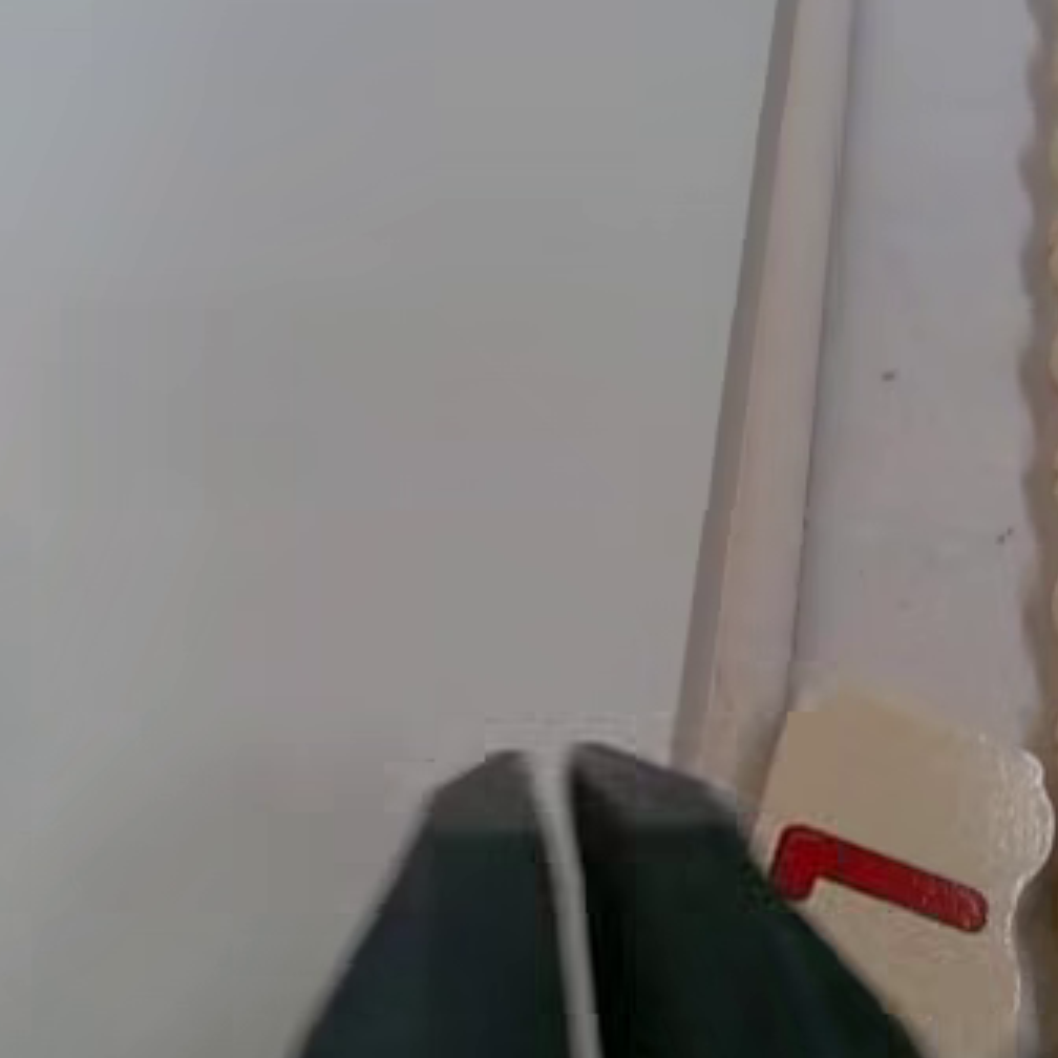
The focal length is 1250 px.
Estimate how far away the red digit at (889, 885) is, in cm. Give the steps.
Real span ≈ 2.0 cm
Edges: (773, 857), (987, 910)
Span in pixels = √((987 - 773)² + (910 - 857)²) = 220 px
Distance from the camera = focal length × real span / span in pixels = 1250 × 2.0 / 220 = 11.4 cm
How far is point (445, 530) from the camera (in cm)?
14.8
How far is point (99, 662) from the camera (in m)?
0.14
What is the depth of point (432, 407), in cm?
15.7
